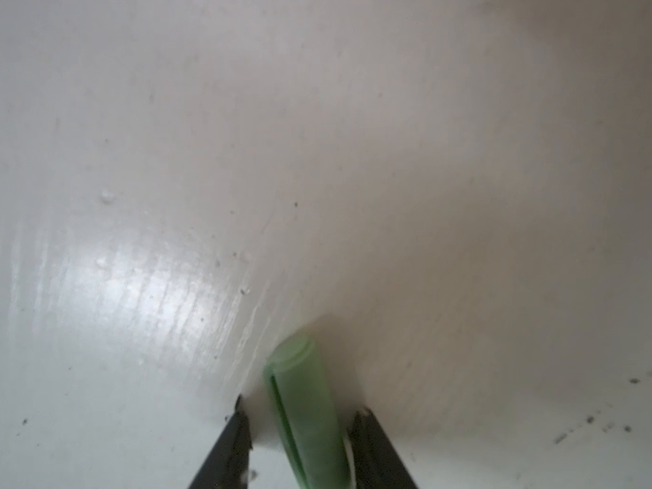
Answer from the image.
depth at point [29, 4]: 6.1 centimetres.
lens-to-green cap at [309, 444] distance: 8.6 centimetres.
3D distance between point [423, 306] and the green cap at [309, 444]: 4.7 centimetres.
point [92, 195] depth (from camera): 7.2 centimetres.
